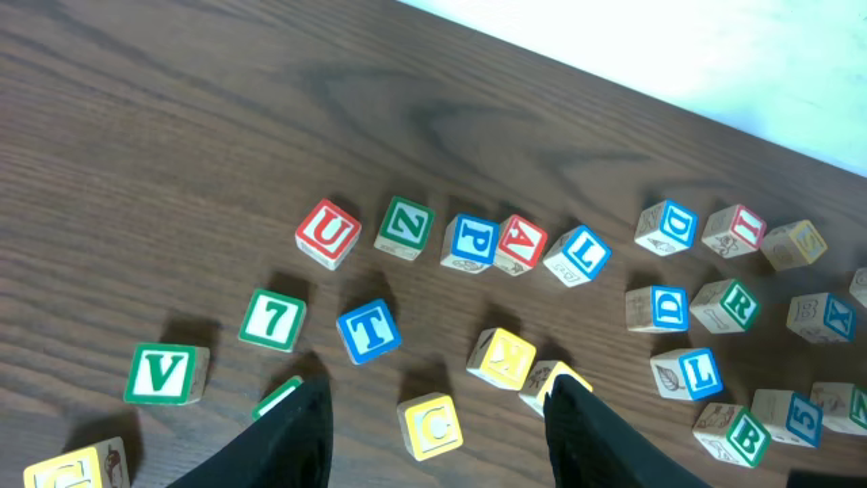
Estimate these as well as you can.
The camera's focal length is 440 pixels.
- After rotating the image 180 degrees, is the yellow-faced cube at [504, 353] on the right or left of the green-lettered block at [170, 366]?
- left
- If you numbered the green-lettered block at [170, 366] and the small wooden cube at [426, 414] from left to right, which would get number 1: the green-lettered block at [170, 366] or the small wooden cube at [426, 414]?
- the green-lettered block
